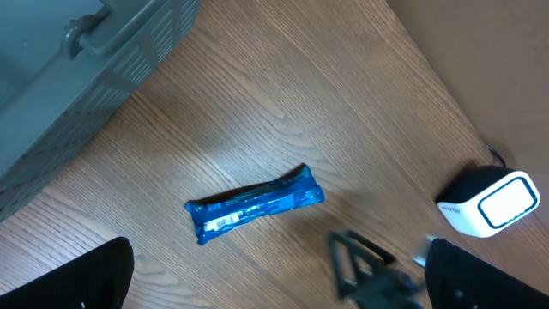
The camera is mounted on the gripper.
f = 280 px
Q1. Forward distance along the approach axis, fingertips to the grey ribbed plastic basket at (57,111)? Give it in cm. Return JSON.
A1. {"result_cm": 8.5}

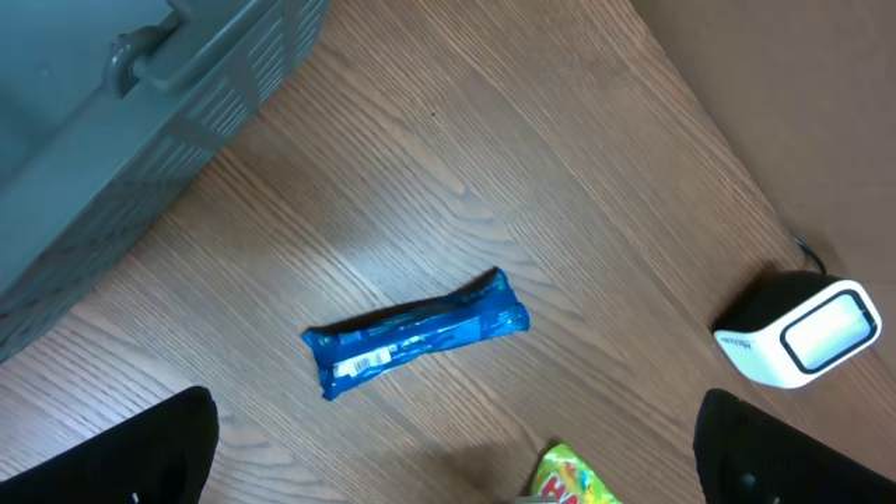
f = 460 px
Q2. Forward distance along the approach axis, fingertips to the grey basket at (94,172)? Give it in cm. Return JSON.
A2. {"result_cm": 8.6}

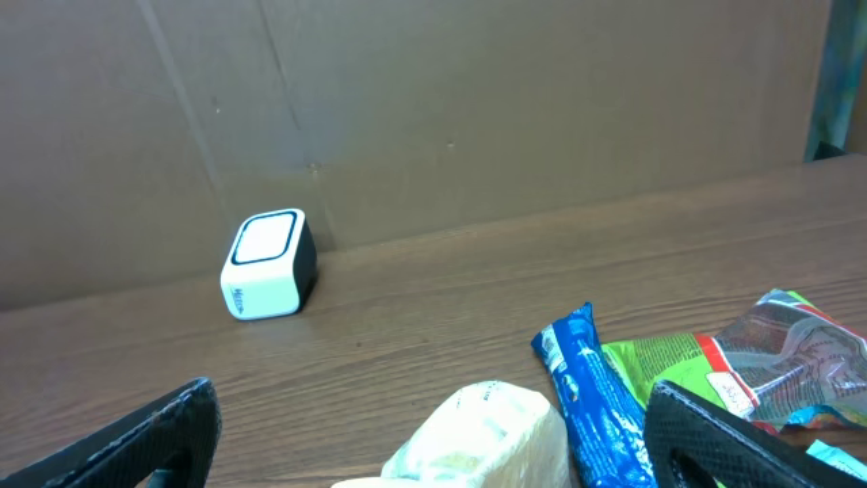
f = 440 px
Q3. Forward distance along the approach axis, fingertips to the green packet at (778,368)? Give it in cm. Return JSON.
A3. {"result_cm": 12.1}

